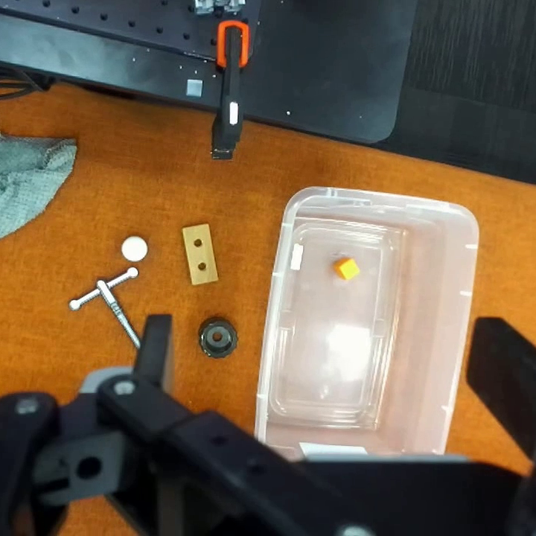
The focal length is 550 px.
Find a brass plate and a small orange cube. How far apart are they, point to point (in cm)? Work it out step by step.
Brass plate: at (200, 255), depth ~ 81.2 cm
Small orange cube: at (345, 269), depth ~ 82.3 cm
Offset in the image plane ~ 21.9 cm
Depth offset = 82.3 - 81.2 = 1.1 cm
Total distance = sqrt(offset in the image plane**2 + depth offset**2) = sqrt(21.9**2 + 1.1**2) = 21.9 cm
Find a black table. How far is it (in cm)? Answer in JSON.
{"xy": [164, 70], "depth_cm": 50.4}
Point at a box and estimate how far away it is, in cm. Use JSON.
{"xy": [342, 338], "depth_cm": 87.0}
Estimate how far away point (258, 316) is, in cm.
85.1
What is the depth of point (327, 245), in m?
0.845
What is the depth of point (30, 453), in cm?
9.4
